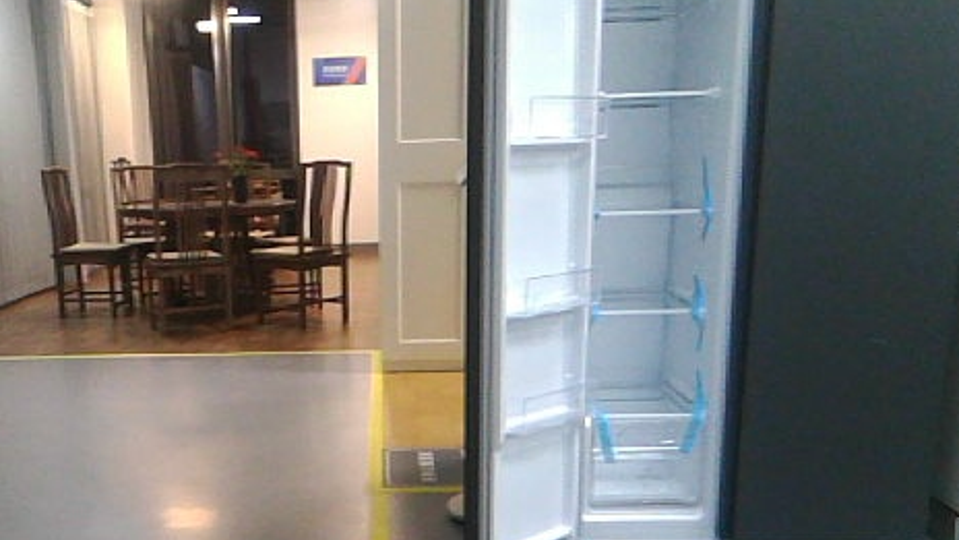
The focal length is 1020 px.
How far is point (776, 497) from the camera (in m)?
2.531
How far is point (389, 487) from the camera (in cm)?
322.1
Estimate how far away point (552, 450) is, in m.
2.456
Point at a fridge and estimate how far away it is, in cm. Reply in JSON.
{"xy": [718, 154], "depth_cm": 250.0}
